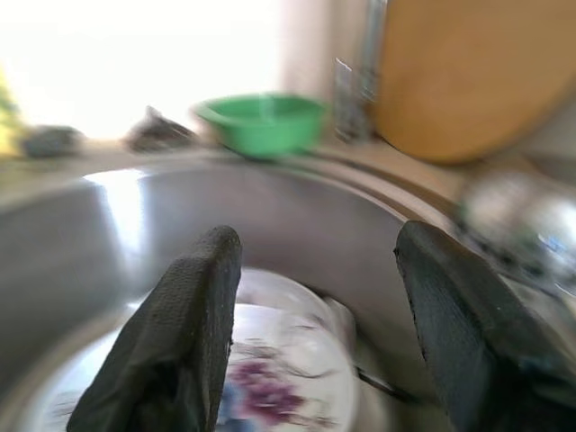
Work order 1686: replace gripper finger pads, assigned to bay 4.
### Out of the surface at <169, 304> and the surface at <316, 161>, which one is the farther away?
surface at <316, 161>

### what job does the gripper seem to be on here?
Handling dishes in a sink

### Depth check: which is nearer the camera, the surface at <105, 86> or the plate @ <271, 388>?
plate @ <271, 388>

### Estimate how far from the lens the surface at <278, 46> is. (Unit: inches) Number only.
18

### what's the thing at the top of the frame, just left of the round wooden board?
It's a green bowl-shaped container.

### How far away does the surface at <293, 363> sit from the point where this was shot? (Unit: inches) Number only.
12

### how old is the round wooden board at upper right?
I can't tell its age from a photo.

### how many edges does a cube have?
12 edges

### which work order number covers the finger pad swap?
It's work order 1686.

